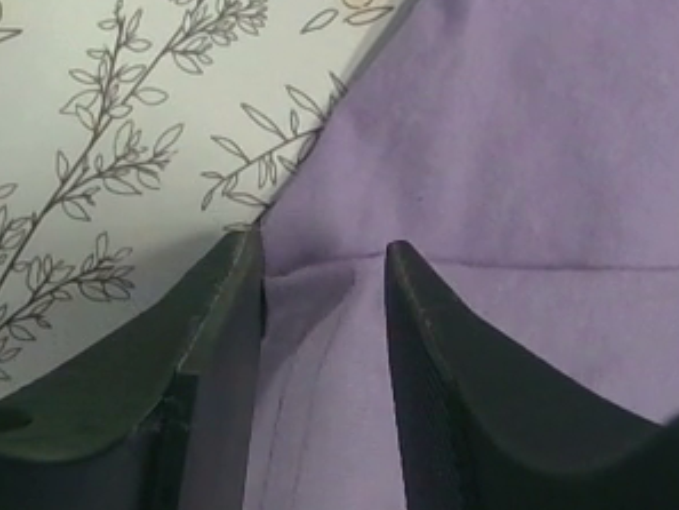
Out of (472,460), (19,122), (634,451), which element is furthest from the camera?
(19,122)

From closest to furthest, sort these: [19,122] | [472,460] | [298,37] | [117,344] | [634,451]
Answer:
[634,451]
[472,460]
[117,344]
[19,122]
[298,37]

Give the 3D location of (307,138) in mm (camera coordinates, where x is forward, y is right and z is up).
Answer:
(158, -6, 21)

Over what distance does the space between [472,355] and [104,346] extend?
0.039m

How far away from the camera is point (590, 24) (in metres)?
0.165

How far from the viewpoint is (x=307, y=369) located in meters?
0.160

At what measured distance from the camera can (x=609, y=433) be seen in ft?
0.246

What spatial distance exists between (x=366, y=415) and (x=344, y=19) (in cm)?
7.2

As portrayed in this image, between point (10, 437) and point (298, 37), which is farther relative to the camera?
point (298, 37)

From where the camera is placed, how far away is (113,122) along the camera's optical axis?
5.48 inches

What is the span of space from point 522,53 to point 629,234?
0.044 m

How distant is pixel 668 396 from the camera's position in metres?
0.199

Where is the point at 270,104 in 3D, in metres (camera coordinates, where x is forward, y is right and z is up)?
(0.153, -0.012, 0.026)

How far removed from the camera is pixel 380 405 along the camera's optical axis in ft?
0.560

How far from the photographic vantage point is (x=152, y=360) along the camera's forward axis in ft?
0.303

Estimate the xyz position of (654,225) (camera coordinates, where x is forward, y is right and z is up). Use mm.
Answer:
(181, 63, 6)

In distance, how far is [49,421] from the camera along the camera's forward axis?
7.5 cm

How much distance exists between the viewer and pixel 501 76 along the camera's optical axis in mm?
163

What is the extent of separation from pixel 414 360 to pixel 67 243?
0.226 ft

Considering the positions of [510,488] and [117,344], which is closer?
[510,488]

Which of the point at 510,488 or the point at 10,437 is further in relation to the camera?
the point at 10,437

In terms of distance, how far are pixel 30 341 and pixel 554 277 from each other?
9.6cm

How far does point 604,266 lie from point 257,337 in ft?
0.239
